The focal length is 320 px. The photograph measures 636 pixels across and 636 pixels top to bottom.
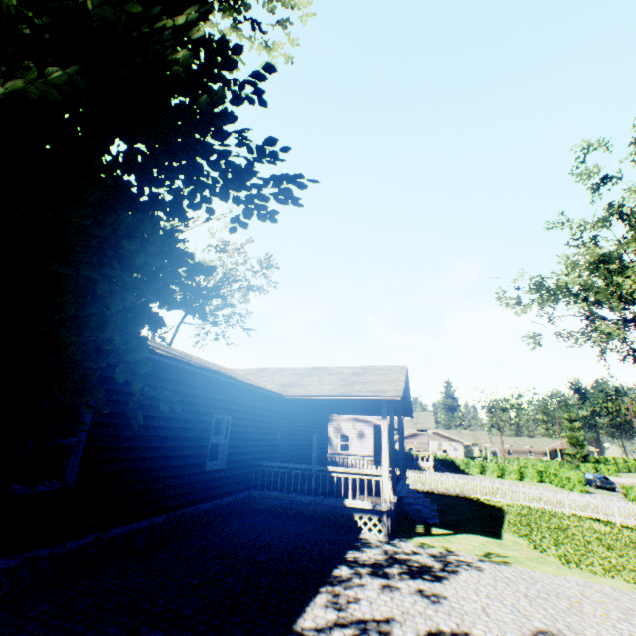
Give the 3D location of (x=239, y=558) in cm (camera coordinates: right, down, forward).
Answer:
(-174, 538, 709)

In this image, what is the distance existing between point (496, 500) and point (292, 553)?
18.2 meters

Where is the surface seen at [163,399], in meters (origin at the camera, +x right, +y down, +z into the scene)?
(-0.99, 0.52, 2.03)

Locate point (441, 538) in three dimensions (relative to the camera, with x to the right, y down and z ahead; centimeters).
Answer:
(417, 742, 1073)

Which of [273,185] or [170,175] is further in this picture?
[273,185]

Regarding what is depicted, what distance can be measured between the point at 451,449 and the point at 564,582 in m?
44.7

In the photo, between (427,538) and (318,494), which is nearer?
(427,538)

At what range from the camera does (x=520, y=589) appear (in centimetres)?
751

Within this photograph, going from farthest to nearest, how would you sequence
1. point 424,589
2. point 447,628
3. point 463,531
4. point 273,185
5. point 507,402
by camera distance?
point 507,402 → point 463,531 → point 424,589 → point 447,628 → point 273,185

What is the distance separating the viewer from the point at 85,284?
131cm

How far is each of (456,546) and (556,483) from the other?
127ft

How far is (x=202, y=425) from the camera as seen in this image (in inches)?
370

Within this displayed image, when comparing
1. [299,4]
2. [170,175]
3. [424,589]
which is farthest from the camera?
[424,589]

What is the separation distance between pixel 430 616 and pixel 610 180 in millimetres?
21831

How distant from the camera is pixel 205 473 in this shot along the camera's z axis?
9.39 meters

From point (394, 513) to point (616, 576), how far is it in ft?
21.7

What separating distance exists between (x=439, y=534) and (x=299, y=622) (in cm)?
805

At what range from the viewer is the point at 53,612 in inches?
185

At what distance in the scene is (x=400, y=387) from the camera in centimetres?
1180

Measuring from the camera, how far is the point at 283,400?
14484mm

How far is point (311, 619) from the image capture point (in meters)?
5.23

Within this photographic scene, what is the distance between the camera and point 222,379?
8461 millimetres

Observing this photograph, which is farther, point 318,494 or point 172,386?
point 318,494
